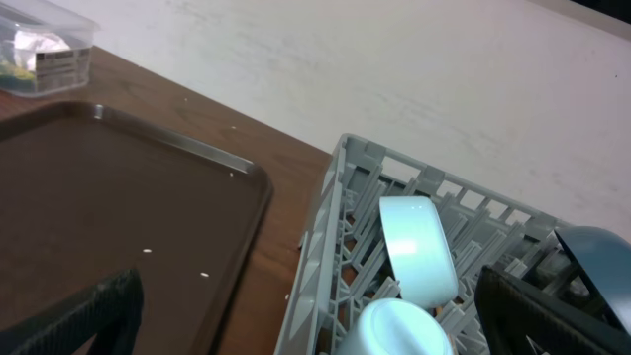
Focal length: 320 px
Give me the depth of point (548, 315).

65 mm

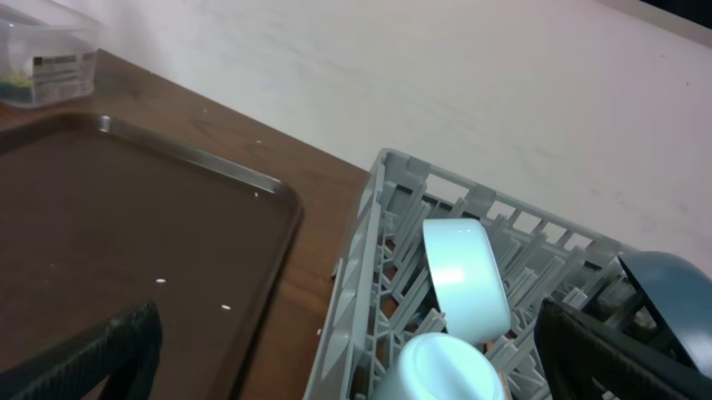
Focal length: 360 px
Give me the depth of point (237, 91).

637 mm

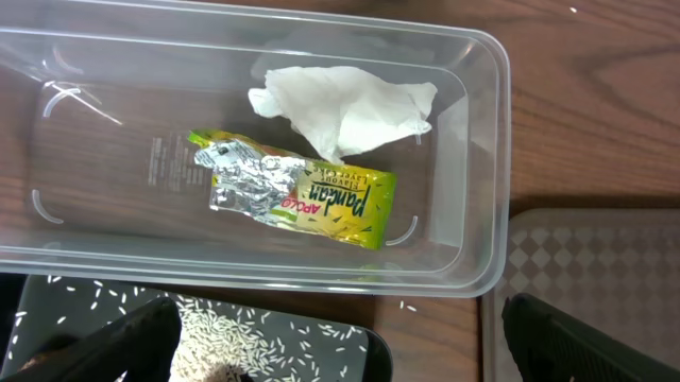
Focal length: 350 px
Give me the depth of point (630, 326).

260 mm

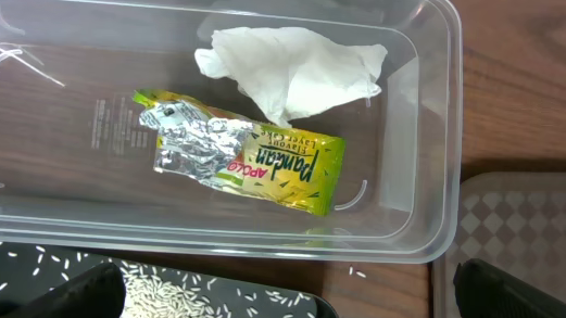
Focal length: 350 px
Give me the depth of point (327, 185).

244 mm

